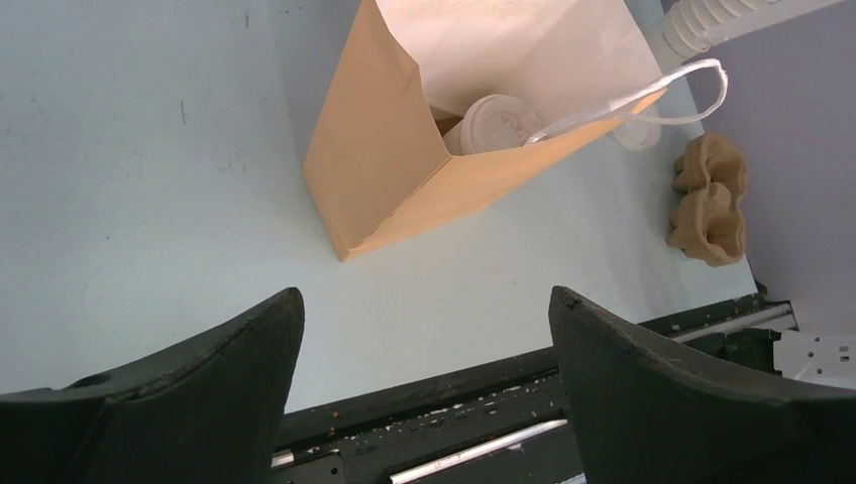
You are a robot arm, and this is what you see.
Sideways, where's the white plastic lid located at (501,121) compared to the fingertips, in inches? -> right 2.8 in
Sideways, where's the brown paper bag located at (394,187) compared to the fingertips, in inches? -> left 0.9 in
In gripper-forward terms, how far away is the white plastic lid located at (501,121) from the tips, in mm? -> 275 mm
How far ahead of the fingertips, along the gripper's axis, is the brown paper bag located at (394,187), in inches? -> 5.5 in
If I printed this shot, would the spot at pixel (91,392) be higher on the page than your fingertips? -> no
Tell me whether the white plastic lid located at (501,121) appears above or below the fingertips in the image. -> above
